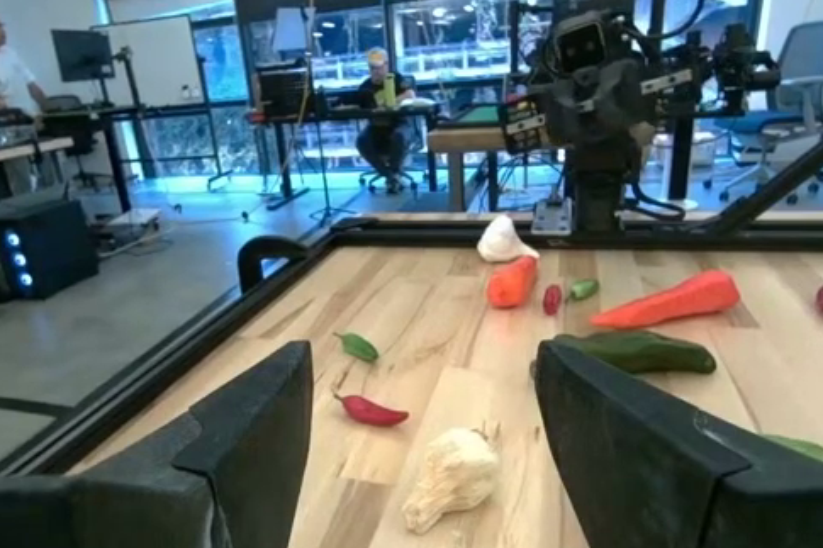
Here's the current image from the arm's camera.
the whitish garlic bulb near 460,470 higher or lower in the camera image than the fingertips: lower
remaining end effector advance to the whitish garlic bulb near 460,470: 15cm
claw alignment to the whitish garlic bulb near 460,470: right by 4cm / down by 15cm
